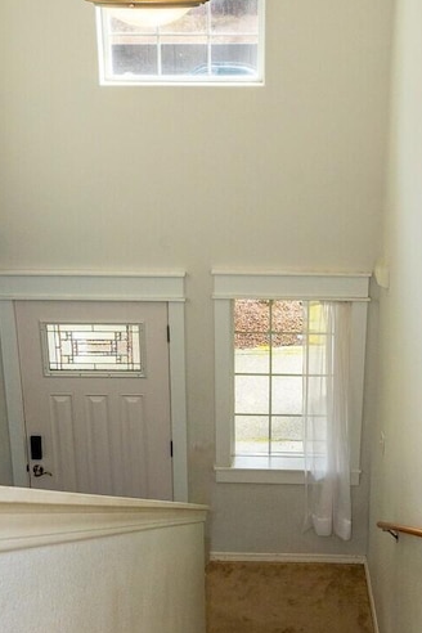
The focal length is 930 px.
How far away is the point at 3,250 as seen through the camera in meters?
5.68

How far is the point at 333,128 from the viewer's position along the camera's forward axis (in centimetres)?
524

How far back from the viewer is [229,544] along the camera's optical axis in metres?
6.46

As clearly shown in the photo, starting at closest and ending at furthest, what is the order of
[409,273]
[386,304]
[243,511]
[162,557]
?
[162,557] < [409,273] < [386,304] < [243,511]

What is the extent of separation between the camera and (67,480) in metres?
6.27

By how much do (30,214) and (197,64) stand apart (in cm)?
133

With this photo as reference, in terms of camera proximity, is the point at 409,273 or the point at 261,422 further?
the point at 261,422

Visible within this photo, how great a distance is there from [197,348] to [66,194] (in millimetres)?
1266

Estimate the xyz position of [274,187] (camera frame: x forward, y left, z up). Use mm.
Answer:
(5422, -375, 762)

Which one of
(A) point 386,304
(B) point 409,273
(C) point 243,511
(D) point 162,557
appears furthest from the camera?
(C) point 243,511

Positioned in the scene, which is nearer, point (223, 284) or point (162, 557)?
point (162, 557)

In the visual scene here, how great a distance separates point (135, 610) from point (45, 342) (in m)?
3.13

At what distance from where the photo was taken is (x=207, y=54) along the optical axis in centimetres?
524

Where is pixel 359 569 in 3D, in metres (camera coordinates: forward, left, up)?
(6.33, -0.99, -1.66)

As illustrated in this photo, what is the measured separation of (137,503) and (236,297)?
2.77 meters

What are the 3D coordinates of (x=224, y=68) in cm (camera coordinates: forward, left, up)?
(526, -8, 143)

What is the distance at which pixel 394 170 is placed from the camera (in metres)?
4.93

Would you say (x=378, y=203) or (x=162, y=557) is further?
(x=378, y=203)

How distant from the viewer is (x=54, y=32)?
5.08 meters

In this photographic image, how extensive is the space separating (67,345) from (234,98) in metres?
1.92

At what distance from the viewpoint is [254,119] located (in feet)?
17.2

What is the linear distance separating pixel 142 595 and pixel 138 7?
85.0 inches

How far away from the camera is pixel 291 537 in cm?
640
